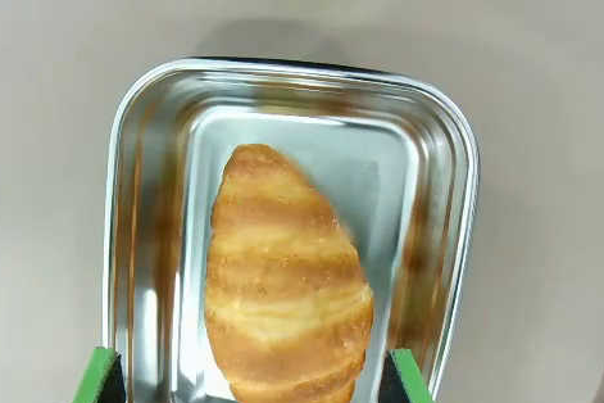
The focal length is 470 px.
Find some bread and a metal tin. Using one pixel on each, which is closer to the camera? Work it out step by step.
Bread: pixel (287, 302), depth ≈ 16.6 cm
Metal tin: pixel (378, 140), depth ≈ 19.0 cm
Compare the depths: 16.6 < 19.0
Closer: bread
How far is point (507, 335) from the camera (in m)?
0.200
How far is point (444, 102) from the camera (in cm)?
13.8
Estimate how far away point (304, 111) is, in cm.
19.1
